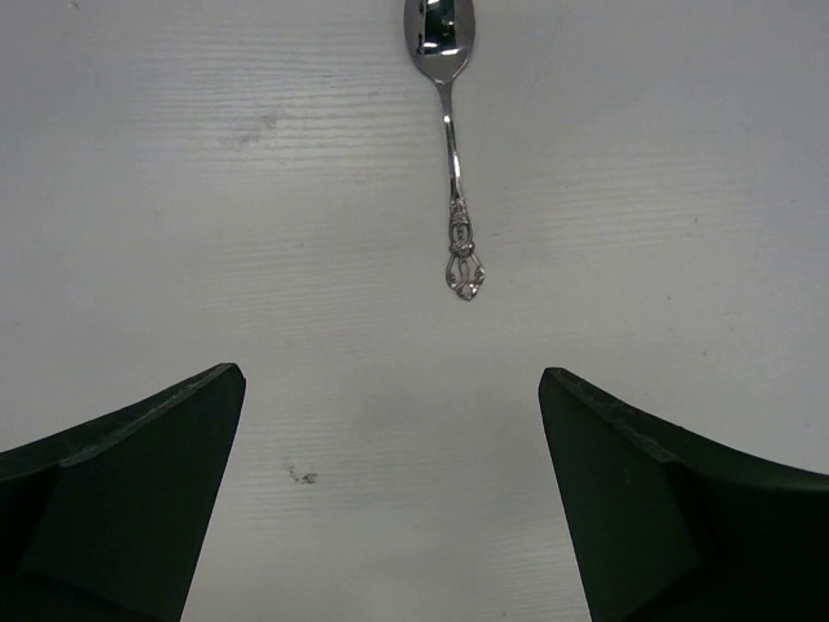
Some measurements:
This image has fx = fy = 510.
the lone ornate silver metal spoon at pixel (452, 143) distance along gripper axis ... 151 mm
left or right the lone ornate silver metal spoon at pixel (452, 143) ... right
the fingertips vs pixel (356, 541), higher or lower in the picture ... higher
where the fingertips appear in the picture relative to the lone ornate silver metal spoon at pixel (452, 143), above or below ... below
